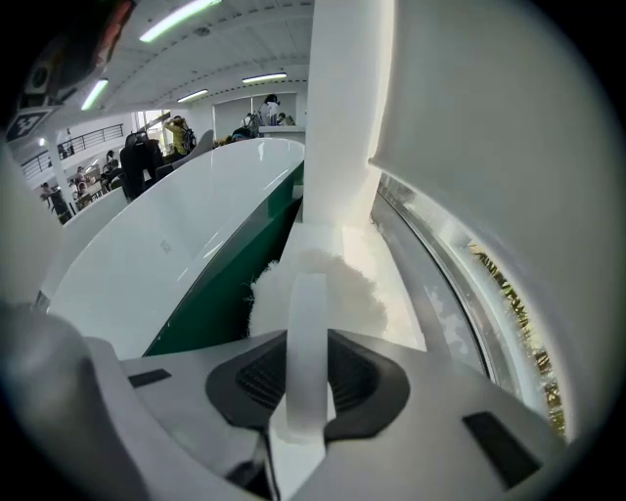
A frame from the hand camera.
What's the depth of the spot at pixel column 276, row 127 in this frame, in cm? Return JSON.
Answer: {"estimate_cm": 88.5}
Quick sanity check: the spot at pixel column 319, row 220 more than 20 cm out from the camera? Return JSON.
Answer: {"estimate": true}
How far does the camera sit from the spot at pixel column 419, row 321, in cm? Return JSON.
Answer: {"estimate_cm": 22.2}
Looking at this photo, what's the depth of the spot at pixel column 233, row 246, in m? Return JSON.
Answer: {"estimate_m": 0.223}
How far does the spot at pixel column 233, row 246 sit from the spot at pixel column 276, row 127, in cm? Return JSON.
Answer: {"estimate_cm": 116.0}
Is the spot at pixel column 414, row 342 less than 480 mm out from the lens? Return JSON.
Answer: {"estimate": true}
